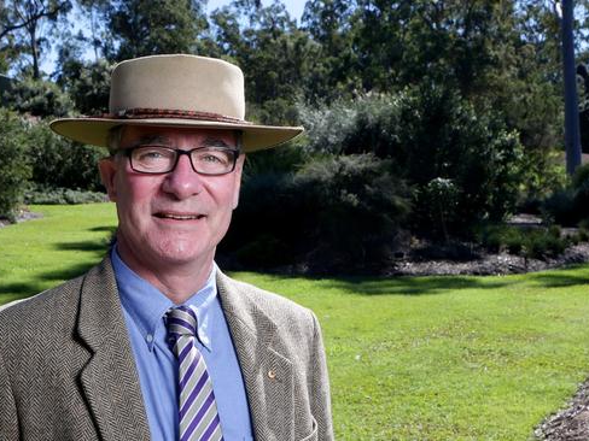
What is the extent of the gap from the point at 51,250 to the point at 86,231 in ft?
10.3

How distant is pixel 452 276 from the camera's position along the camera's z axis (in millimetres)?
13851

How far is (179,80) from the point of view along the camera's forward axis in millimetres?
2182

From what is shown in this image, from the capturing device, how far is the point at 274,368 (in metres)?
2.21

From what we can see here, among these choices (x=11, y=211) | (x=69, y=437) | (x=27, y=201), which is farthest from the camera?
(x=27, y=201)

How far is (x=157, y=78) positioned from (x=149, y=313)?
0.58 meters

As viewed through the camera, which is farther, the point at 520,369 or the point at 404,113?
the point at 404,113

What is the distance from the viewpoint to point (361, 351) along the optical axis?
8597 mm

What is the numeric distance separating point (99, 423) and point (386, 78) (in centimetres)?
3385

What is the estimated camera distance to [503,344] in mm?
8939

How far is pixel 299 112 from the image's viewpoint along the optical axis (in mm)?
21062

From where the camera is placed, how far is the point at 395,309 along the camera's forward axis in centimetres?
1081

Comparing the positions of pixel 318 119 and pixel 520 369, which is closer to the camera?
pixel 520 369

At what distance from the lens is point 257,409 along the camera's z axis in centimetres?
210

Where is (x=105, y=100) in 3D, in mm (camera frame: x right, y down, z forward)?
(-9497, -6039, 44379)

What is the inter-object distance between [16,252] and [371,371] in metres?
8.84

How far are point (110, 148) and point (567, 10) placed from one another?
27.4 m

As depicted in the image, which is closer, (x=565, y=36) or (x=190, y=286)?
(x=190, y=286)

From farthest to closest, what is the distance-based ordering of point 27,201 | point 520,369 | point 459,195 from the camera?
point 27,201
point 459,195
point 520,369

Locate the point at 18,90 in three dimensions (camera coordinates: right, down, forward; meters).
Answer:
(-12.99, -6.11, 41.59)

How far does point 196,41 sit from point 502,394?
5032 cm

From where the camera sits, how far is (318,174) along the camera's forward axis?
15060mm

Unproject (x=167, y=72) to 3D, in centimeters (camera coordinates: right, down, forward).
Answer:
(-31, -37, 218)
